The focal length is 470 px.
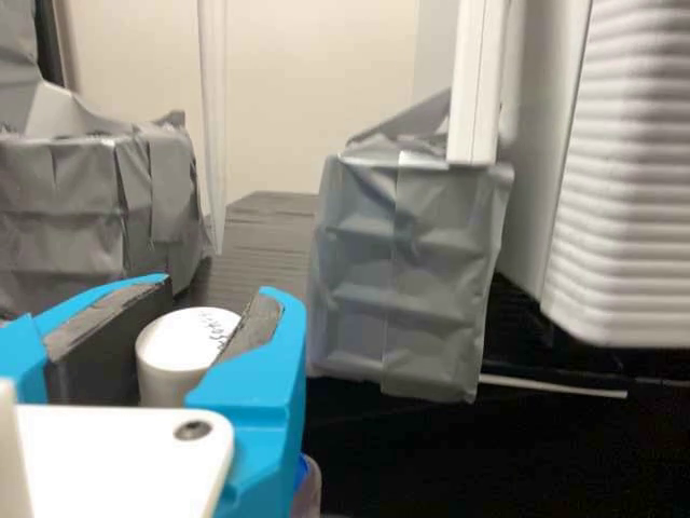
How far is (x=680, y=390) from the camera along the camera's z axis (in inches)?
10.05

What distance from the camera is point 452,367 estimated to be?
23.8cm

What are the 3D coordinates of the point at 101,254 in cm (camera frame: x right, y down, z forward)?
(-14.1, -0.3, 27.7)

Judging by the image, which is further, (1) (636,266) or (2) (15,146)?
(2) (15,146)

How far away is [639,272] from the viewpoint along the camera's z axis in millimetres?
190

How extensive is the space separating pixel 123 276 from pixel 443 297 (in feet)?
0.610

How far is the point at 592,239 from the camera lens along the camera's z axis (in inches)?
7.70

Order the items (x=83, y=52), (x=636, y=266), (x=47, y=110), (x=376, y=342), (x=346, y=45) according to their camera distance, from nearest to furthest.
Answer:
1. (x=636, y=266)
2. (x=376, y=342)
3. (x=47, y=110)
4. (x=346, y=45)
5. (x=83, y=52)

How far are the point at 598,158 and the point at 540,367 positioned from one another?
12.7cm

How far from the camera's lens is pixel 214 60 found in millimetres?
221

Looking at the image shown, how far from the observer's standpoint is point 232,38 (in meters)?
0.834

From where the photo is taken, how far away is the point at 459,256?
0.219 metres

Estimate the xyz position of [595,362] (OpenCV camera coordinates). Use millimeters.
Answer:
(143, 58, 270)

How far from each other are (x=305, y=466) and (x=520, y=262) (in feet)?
0.500

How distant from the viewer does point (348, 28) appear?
2.573 feet

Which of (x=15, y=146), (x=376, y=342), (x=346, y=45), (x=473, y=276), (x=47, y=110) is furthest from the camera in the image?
(x=346, y=45)

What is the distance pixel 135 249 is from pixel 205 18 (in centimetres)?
13.9

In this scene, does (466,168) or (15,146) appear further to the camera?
(15,146)

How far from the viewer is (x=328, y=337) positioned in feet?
0.804

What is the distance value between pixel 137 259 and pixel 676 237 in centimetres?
27.6

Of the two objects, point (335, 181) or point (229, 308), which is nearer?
point (335, 181)

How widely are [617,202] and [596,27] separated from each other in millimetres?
71

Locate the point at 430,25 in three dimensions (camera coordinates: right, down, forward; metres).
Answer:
(0.079, -0.216, 0.436)
